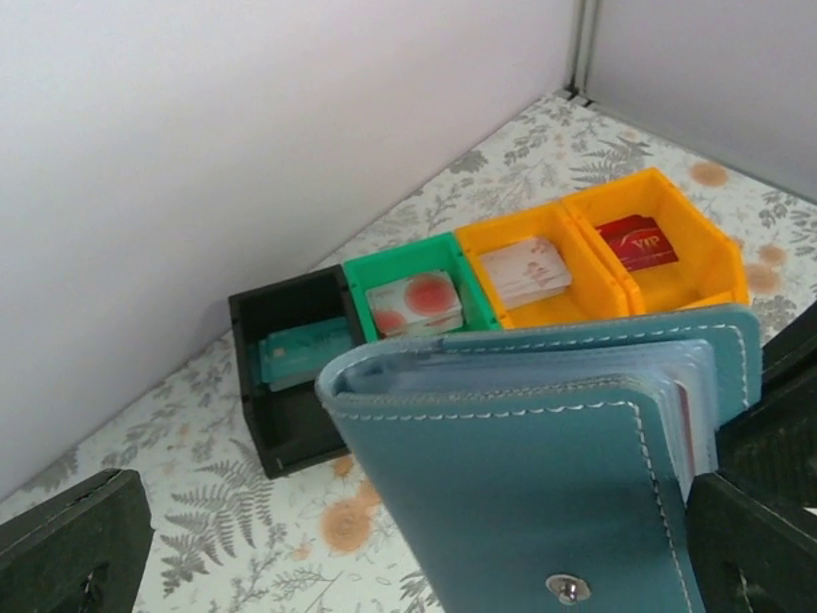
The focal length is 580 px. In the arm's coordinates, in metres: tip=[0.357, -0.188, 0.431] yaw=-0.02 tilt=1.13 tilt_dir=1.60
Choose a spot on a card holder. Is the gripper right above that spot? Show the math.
Card holder: at (520, 465)
Where the gripper would land: (428, 534)
Gap right in the picture: about 0.017 m
Gap up in the picture: about 0.005 m
Picture right, in the arm's axes = (cos(yaw), sin(yaw)) = (cos(-0.02), sin(-0.02)) = (1.000, -0.020)
Picture up, in the arm's axes = (-sin(yaw), cos(yaw)) = (0.020, 1.000)
Move = gap right * picture right + gap up * picture up = 0.017 * (1.000, -0.020) + 0.005 * (0.020, 1.000) = (0.017, 0.005) m
Goal = tip + move = (0.357, -0.188) + (0.017, 0.005) = (0.374, -0.183) m
Distance to move = sqrt(0.017^2 + 0.005^2) = 0.018 m
Lined up (within 0.02 m)? 0.018 < 0.02, so yes
